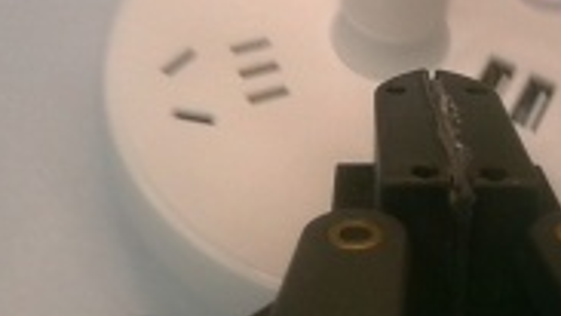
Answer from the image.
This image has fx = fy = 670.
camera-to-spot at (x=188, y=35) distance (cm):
13.8
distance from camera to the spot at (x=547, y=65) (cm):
12.9
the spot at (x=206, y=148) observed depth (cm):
12.4
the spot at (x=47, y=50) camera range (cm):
17.5
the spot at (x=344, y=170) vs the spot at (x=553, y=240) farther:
spot at (x=344, y=170)
